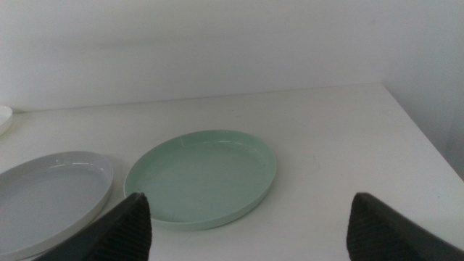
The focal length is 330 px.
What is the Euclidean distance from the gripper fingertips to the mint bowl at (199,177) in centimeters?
29.4 cm

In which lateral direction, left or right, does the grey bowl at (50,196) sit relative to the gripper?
left

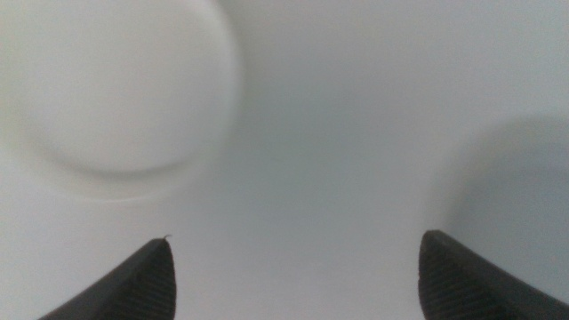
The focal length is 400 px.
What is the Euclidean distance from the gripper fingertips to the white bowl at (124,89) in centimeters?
23.9 cm

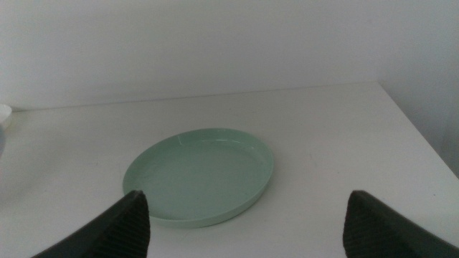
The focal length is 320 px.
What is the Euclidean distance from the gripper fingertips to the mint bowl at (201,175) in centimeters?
29.2 cm

